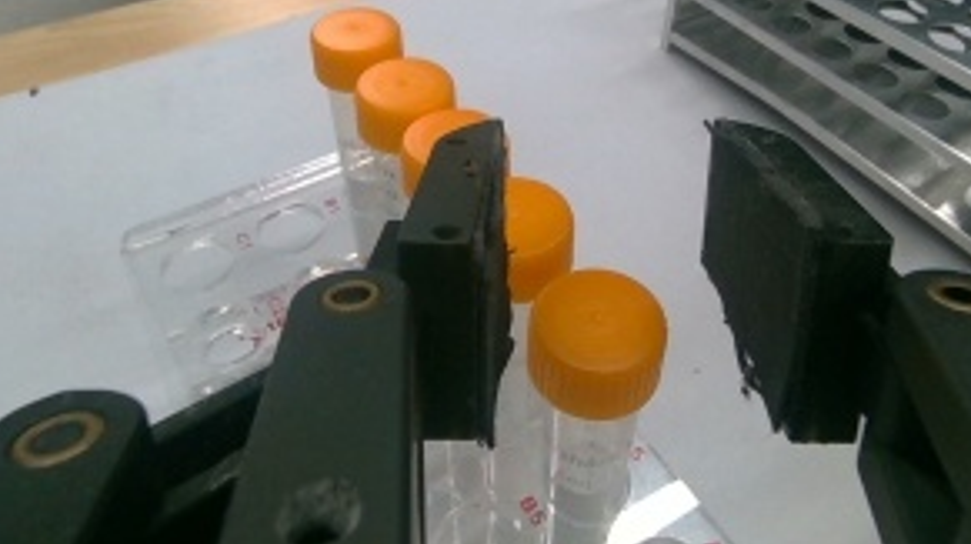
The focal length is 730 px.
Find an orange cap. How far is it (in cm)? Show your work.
Pixel: (595, 318)
Opposite edges: (597, 272), (597, 418)
Size in the image = 418 - 272 = 146 px
Real size ≈ 2.2 cm
Depth = focal length × real size / size in the image = 730 × 2.2 / 146 = 11.0 cm
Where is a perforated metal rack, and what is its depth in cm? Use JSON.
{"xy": [929, 51], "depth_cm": 25.7}
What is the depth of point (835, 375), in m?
0.084
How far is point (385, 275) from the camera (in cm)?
7.4
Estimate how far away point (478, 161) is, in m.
0.091
